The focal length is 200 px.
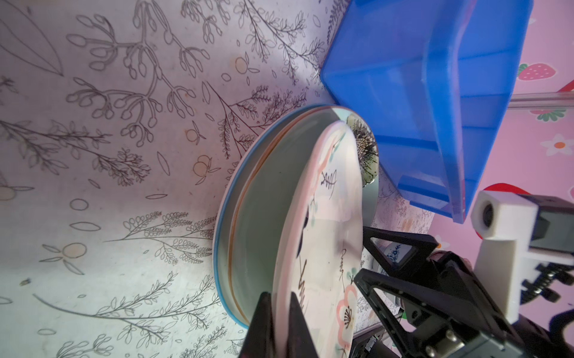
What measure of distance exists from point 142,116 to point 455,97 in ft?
0.597

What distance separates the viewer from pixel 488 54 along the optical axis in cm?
31.4

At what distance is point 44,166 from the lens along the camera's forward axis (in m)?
0.088

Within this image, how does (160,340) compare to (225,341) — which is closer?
(160,340)

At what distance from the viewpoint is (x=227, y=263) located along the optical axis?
125 millimetres

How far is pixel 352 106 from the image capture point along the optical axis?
195 mm

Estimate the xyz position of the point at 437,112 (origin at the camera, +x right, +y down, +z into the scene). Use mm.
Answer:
(106, -47, 134)

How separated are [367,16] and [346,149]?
0.312ft

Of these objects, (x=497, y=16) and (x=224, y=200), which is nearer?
(x=224, y=200)

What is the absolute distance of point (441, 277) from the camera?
0.194m

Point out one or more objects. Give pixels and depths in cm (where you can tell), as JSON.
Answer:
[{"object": "mint-green flower plate", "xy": [261, 223]}, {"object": "blue plastic bin", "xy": [435, 62], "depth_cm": 10.8}]

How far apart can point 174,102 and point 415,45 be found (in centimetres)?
14.2

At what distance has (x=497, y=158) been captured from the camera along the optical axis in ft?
2.108

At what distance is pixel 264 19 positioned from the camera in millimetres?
136

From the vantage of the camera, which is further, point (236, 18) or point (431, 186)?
point (431, 186)

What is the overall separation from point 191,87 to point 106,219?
8.2 centimetres

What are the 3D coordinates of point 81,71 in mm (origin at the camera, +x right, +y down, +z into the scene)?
(-87, -49, 89)

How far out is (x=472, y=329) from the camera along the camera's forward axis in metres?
0.135
